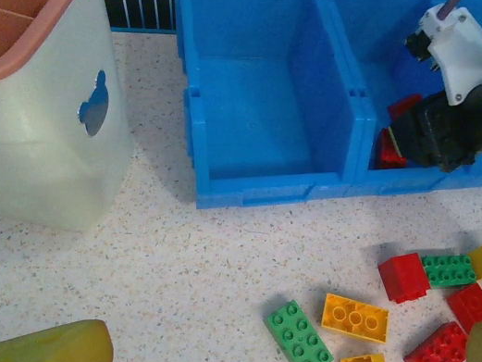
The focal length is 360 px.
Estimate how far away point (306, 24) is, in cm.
41.2
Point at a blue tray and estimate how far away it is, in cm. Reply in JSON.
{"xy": [297, 69], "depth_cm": 45.1}
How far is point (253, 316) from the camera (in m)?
0.339
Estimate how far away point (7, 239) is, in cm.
32.3
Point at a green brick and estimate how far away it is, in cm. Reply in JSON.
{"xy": [289, 325], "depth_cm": 32.3}
